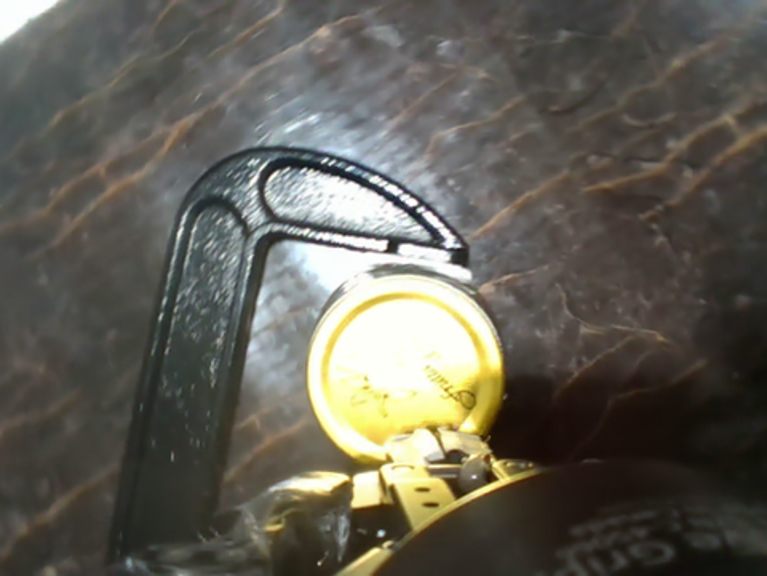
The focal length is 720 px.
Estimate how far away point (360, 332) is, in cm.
26.0
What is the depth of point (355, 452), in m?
0.260
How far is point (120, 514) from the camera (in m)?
0.357
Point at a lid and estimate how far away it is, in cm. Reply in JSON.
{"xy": [403, 368], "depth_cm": 25.7}
